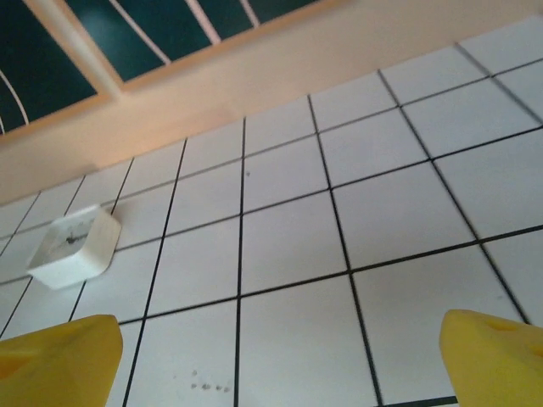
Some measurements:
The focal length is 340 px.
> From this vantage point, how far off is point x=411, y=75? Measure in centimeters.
About 42.5cm.
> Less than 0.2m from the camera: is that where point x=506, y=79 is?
No.
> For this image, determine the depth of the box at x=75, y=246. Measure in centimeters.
Close to 38.5cm.
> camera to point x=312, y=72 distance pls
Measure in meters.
The depth is 0.462m.
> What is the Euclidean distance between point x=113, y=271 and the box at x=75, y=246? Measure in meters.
The distance is about 0.053m.
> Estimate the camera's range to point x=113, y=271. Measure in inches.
The camera is 15.1in from point x=113, y=271.
